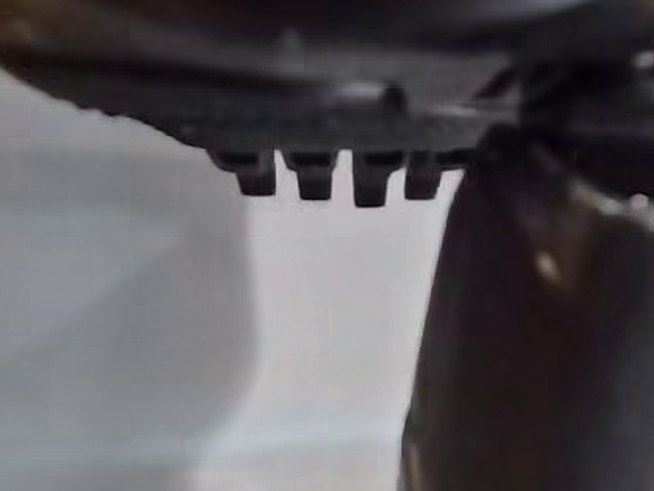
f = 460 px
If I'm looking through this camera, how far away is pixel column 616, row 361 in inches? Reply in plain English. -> Around 1.8 inches.
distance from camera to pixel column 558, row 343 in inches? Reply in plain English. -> 1.9 inches.
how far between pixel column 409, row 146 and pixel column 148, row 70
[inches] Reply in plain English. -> Around 1.7 inches, point to point.
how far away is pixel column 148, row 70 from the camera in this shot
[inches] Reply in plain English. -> Pixel column 148, row 70 sits about 2.2 inches away.
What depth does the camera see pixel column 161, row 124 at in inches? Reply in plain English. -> It's 2.6 inches away.
